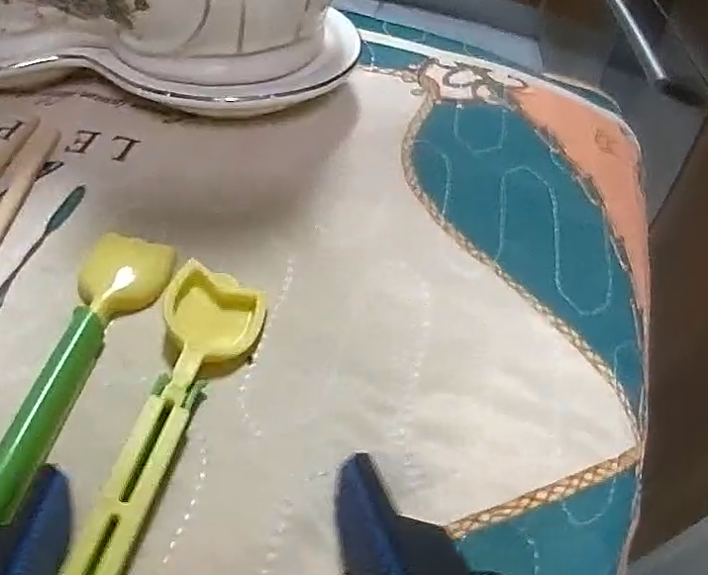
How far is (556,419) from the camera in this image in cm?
14.6

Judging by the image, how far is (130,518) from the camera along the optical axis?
0.11 meters

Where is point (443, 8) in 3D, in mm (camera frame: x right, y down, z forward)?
(277, -758, 1549)

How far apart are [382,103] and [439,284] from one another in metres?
0.09

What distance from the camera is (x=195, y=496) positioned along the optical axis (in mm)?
118

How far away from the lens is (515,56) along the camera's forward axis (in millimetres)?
1443

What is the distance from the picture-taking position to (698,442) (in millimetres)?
448

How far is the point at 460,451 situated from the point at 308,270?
6.4 cm

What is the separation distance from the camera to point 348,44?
0.703 ft

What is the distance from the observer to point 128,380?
0.13m

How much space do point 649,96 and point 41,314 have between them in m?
0.78

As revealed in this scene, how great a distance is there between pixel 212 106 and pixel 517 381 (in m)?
0.12

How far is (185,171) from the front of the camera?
0.621 ft

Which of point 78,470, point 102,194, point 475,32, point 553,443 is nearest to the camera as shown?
point 78,470

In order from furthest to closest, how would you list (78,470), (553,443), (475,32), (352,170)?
(475,32) > (352,170) > (553,443) > (78,470)

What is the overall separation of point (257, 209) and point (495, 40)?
4.992 feet

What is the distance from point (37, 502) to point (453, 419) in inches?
3.67

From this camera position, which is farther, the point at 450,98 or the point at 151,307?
the point at 450,98

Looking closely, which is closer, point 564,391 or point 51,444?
point 51,444

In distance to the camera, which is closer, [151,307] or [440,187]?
[151,307]

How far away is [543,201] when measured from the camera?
0.668ft

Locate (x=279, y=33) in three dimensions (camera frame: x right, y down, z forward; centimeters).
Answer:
(-2.0, -8.0, 18.0)

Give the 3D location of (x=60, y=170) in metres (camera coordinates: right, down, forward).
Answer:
(-0.095, -0.040, 0.183)
